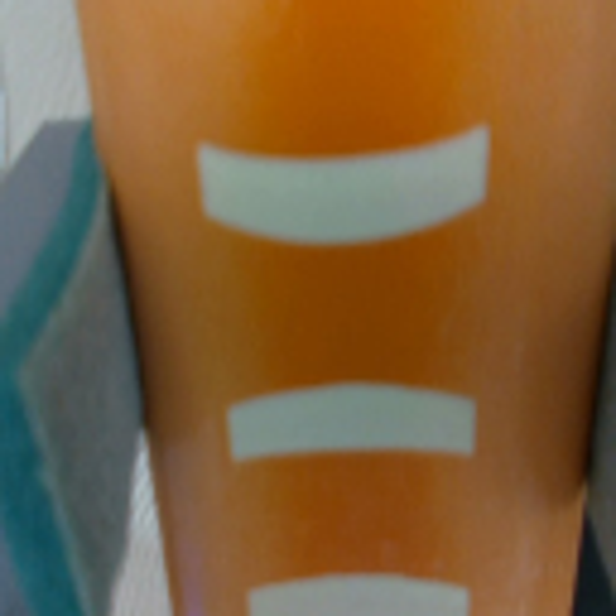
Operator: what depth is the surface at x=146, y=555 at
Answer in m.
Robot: ~0.167 meters.
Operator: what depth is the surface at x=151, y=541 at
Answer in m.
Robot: ~0.165 meters.
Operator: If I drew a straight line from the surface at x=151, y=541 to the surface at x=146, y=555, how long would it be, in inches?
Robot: ~0.2 inches.
